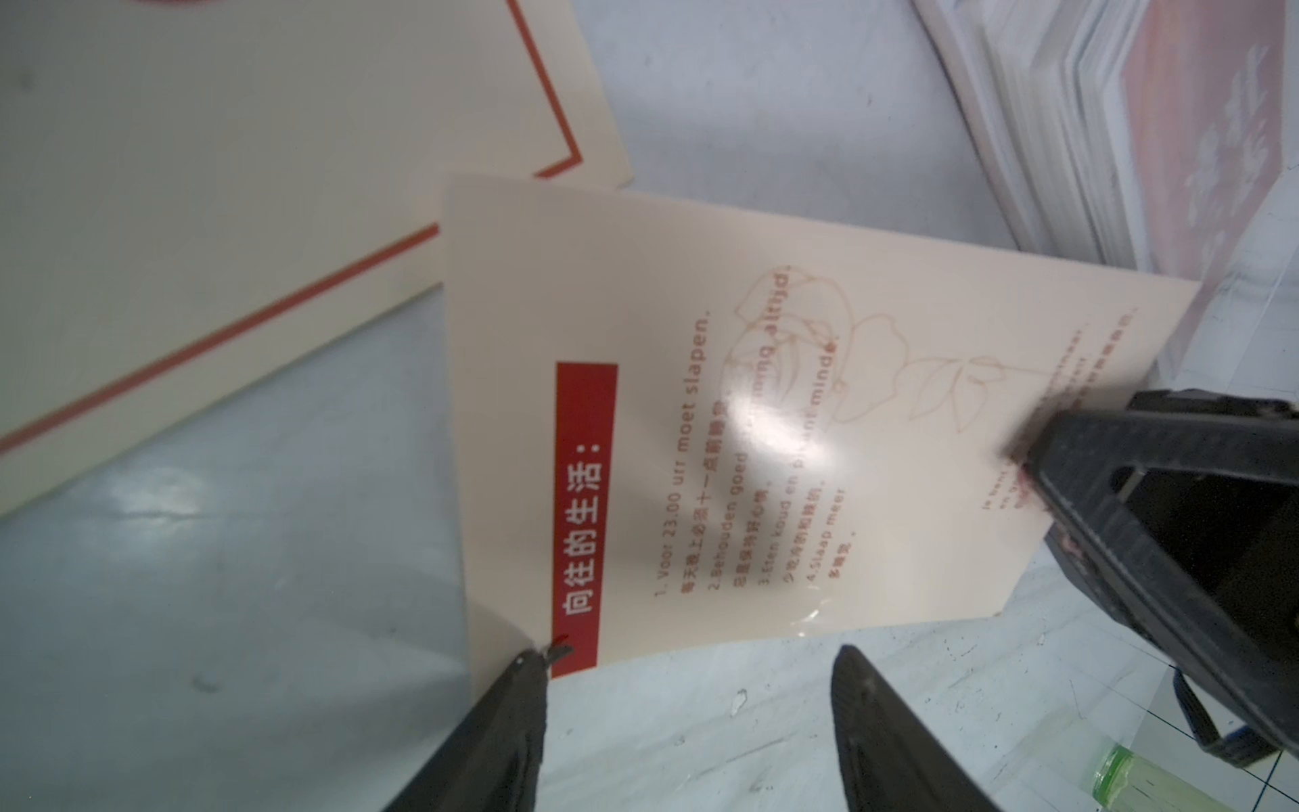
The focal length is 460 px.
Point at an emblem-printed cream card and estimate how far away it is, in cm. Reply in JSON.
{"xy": [751, 401], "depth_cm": 8.8}
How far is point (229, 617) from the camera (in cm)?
6.4
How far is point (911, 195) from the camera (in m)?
0.11
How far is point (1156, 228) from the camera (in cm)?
13.4
